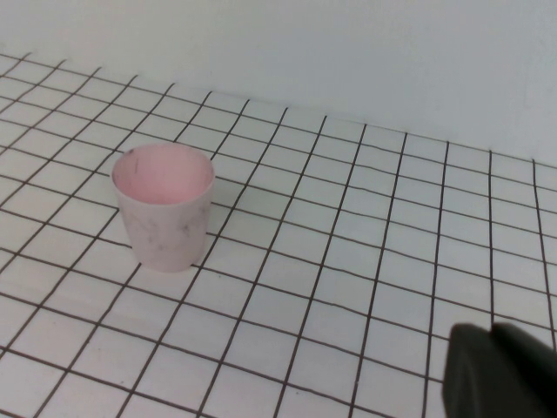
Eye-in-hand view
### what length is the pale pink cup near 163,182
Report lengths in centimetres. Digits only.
10.1

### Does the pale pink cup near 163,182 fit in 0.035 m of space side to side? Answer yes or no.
No.

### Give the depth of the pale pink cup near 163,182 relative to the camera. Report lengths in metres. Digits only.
0.427

